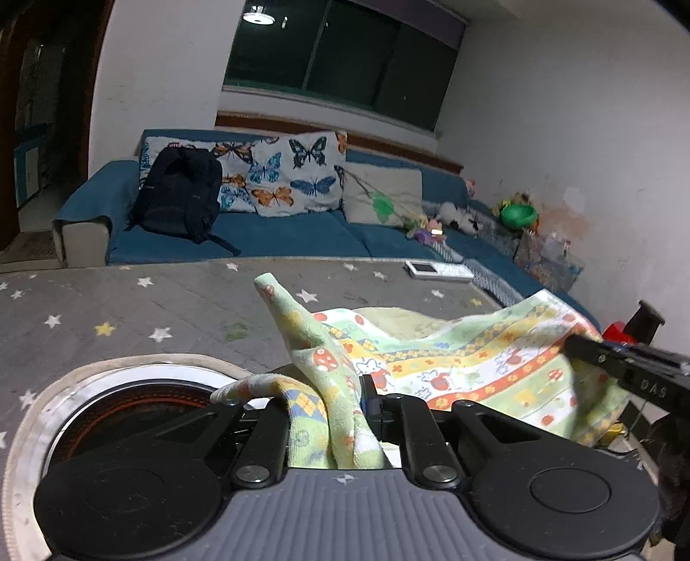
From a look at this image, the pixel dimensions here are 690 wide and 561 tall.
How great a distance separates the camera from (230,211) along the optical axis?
142.4 centimetres

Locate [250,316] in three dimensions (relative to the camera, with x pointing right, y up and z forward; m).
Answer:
(-0.118, -0.015, 0.378)

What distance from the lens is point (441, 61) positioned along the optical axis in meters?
2.30

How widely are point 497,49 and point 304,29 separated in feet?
5.45

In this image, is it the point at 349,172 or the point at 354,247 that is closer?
the point at 354,247

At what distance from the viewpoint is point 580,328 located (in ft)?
0.68

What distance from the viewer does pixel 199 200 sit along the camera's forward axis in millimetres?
1081

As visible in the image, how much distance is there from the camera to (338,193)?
5.812 feet

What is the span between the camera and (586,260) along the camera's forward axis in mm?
1608

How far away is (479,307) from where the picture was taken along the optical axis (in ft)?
1.83

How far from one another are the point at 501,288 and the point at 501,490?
1.63 meters

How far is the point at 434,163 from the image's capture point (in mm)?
2374

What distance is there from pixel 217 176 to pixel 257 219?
35.4 cm

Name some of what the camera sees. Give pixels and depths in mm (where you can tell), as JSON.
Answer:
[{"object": "table", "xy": [130, 311], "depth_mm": 321}, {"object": "light green patterned cloth", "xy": [453, 363]}]

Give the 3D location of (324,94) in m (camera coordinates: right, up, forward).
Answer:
(-0.190, 1.702, 2.199)

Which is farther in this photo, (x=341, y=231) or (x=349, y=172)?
(x=349, y=172)

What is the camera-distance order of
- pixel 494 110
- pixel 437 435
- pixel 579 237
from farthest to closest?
1. pixel 494 110
2. pixel 579 237
3. pixel 437 435

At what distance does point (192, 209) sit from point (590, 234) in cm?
217.7
